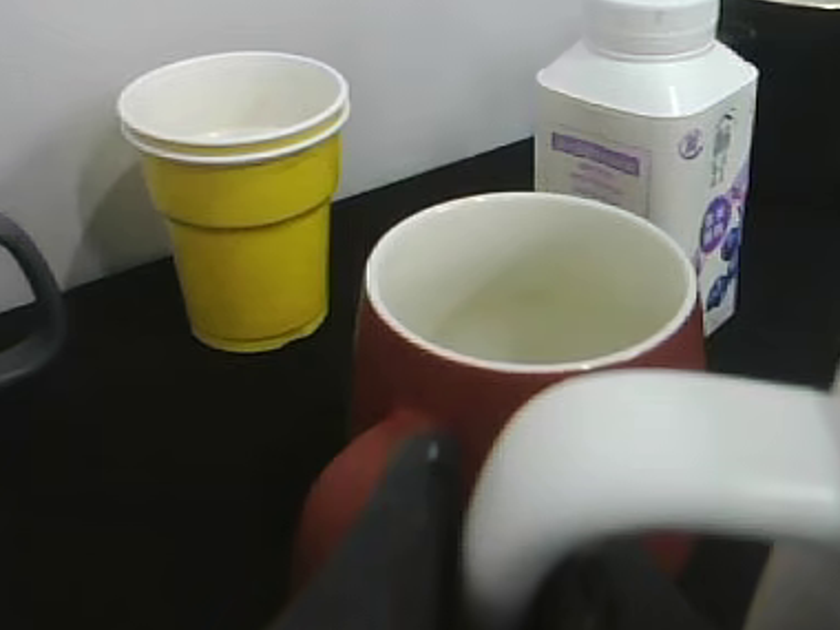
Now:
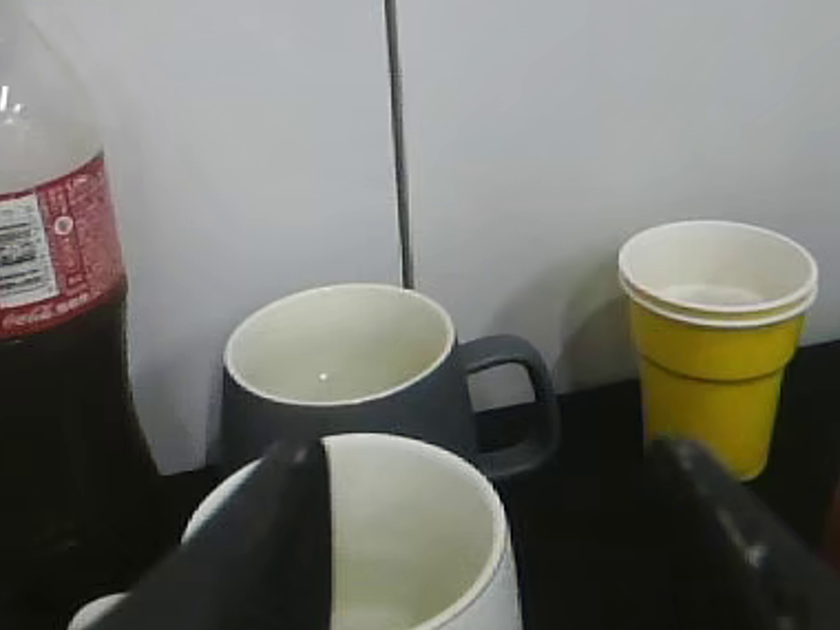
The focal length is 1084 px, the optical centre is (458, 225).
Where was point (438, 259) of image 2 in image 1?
out of view
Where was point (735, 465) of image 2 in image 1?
[286, 323]
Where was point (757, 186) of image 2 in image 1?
[289, 15]
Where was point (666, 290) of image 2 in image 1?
[185, 137]
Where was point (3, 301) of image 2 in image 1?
out of view
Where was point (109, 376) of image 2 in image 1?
out of view
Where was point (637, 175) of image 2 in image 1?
[141, 8]
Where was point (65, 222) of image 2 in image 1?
out of view
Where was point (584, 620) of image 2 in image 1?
[103, 532]
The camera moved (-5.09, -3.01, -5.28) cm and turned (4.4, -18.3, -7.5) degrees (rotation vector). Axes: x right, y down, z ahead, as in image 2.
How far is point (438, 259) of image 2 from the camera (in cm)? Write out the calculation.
Match in image 1: out of view, so can't triangulate
Depth by eye ~ 43.8 cm
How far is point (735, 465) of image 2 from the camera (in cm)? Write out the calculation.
Match in image 1: (286, 323)
Lens distortion: small
With the camera's turn undone = (286, 323) rotated by (-4.4, 18.3, 7.5) degrees = (617, 407)
Disparity in x = 617 - 735 = -118 px
Pixels from centre = 617 - 458 = 159 px
Depth = (focal length * move right - pixels from centre * move ahead) / disparity = (1084 * (-5.09) - 159 * (-5.28)) / (-118) = (-5517.56 - (-839.52)) / (-118) = -4678.04 / (-118) = 39.6 cm
